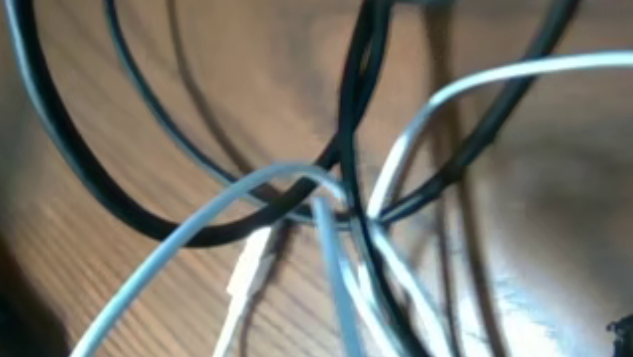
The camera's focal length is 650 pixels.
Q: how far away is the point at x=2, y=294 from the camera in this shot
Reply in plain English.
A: The range from the camera to the point at x=2, y=294 is 293 millimetres.
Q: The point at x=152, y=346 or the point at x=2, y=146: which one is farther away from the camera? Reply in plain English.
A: Of the point at x=152, y=346 and the point at x=2, y=146, the more distant from the viewpoint is the point at x=2, y=146.
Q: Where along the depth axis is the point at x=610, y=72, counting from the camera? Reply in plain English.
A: The distance from the camera to the point at x=610, y=72 is 152 millimetres.
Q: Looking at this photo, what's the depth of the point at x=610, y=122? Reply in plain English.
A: The distance between the lens and the point at x=610, y=122 is 152 millimetres.
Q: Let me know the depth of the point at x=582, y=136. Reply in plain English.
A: The z-distance from the camera to the point at x=582, y=136 is 155 millimetres.
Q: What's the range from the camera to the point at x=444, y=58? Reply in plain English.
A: The camera is separated from the point at x=444, y=58 by 174 millimetres.
